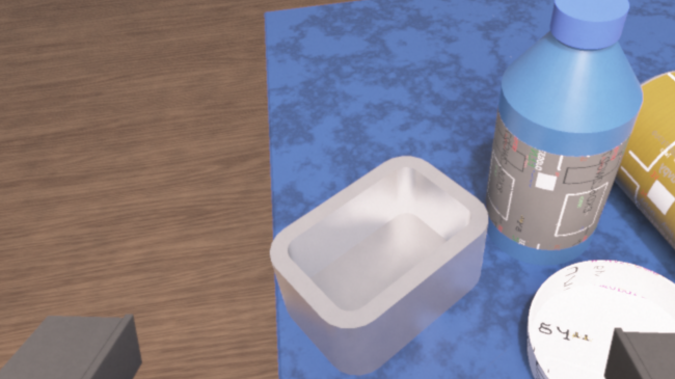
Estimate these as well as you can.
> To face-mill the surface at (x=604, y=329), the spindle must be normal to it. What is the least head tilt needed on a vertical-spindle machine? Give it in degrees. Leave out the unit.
0
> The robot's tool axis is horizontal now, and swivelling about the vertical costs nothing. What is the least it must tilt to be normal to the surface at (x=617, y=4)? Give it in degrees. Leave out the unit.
90
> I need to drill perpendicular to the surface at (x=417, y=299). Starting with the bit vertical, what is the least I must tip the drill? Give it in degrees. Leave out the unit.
90
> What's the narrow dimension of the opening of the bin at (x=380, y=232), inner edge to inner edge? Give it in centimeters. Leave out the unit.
5.4
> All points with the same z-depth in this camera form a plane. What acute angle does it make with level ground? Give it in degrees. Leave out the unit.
42
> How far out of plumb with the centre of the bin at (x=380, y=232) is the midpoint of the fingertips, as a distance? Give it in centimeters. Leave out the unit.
13.8
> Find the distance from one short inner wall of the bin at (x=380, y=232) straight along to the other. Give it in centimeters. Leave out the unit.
8.6
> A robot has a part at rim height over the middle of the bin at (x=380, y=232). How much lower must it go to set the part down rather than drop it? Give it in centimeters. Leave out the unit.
4.0
